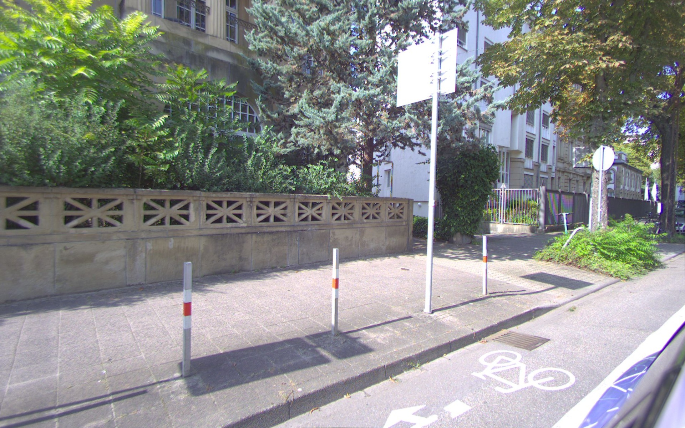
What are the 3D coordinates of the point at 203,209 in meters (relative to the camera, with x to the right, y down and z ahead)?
(-2.48, -0.01, 6.51)

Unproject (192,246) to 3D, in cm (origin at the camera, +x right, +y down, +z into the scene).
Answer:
(-235, 57, 570)

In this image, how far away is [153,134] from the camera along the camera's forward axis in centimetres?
572

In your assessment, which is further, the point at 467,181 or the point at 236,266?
the point at 467,181

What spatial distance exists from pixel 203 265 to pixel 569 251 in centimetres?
856

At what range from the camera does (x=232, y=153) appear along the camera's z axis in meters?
7.43

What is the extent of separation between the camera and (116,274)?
5.01m

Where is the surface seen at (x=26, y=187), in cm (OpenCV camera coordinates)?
(-382, -27, 434)

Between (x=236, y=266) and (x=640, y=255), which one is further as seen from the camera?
(x=640, y=255)

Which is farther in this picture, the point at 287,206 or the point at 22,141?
the point at 287,206

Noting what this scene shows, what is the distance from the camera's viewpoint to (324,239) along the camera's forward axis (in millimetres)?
7514

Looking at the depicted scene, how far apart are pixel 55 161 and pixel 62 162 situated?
0.09 meters

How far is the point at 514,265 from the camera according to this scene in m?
8.24

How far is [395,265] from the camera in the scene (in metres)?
7.41

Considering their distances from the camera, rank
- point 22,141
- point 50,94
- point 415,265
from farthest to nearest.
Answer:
point 415,265 → point 50,94 → point 22,141

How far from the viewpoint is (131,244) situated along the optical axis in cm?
511

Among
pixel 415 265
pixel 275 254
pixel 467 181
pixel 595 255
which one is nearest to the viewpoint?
pixel 275 254

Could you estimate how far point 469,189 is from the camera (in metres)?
10.8

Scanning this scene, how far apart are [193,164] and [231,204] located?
2.91 ft

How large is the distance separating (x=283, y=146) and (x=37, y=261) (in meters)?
5.28

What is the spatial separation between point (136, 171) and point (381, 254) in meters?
5.47

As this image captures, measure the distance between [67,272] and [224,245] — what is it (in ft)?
7.05

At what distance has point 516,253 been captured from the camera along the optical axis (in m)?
9.75
